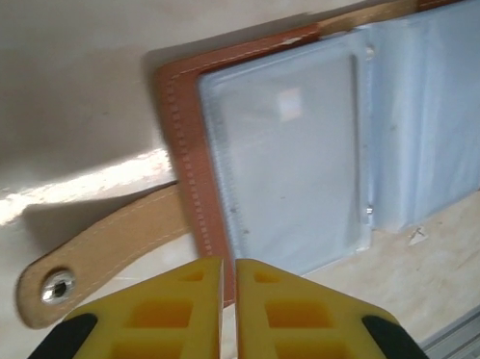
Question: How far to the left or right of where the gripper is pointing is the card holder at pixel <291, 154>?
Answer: 2.1 centimetres to the right

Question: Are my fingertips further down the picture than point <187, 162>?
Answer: yes

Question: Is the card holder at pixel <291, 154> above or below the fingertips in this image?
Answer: above

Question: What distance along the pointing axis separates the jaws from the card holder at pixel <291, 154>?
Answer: 4.8 centimetres

